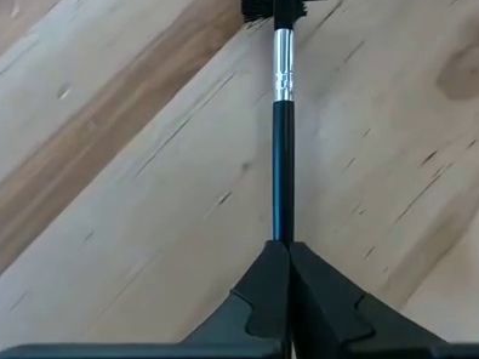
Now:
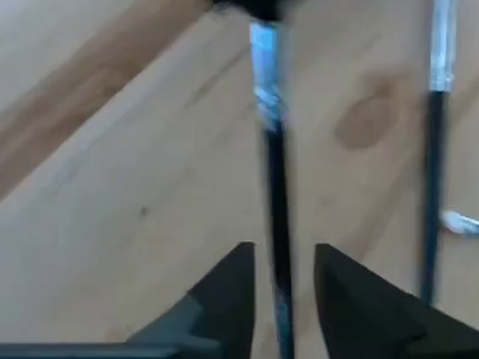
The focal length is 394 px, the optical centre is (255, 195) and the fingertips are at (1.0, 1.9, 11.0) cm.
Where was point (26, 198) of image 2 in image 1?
[136, 156]
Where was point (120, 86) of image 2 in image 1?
[220, 45]
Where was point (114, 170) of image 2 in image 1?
[216, 128]
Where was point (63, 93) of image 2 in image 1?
[168, 55]
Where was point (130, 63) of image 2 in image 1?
[227, 24]
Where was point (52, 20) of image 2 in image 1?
out of view
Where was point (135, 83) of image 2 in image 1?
[233, 42]
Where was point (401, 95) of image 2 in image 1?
out of view
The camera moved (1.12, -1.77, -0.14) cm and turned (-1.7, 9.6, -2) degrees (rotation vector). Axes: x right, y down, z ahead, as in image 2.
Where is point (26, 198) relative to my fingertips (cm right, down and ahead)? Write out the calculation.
Match in image 1: (136, 156)
Lens distortion: small
With the camera's turn undone = (136, 156) rotated by (1.7, -9.6, 2) degrees = (61, 135)
Parallax in y = 135 - 198 = -63 px
Pixels from centre = 135 - 195 = -60 px
Depth = (focal length * move down - pixels from centre * move ahead) / parallax = (394 * (-1.77) - (-60) * (-0.14)) / (-63) = (-697.38 - 8.4) / (-63) = -705.78 / (-63) = 11.2 cm
Right of the camera = (x - centre x) * depth / focal length = (26 - 255) * 11.2 / 394 = -6.5 cm
Down from the camera = (y - centre y) * depth / focal length = (198 - 195) * 11.2 / 394 = 0.1 cm
Offset = (right, down, depth) - fingertips = (-6.5, 0.1, 11.2) - (1.0, 1.9, 11.0) = (-7.5, -1.8, 0.2) cm
Would closing now pinch that exact spot? no
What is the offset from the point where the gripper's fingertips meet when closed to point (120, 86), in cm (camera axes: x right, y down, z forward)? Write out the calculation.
Match in image 1: (220, 45)
Lens distortion: small
With the camera's turn undone = (220, 45) rotated by (1.7, -9.6, 2) degrees = (157, 25)
Parallax in y = 25 - 86 = -61 px
Pixels from centre = 25 - 195 = -170 px
Depth = (focal length * move down - pixels from centre * move ahead) / parallax = (394 * (-1.77) - (-170) * (-0.14)) / (-61) = (-697.38 - 23.8) / (-61) = -721.18 / (-61) = 11.8 cm
Right of the camera = (x - centre x) * depth / focal length = (120 - 255) * 11.8 / 394 = -4.0 cm
Down from the camera = (y - centre y) * depth / focal length = (86 - 195) * 11.8 / 394 = -3.3 cm
Offset = (right, down, depth) - fingertips = (-4.0, -3.3, 11.8) - (1.0, 1.9, 11.0) = (-5.0, -5.2, 0.8) cm
Would closing now pinch that exact spot? no
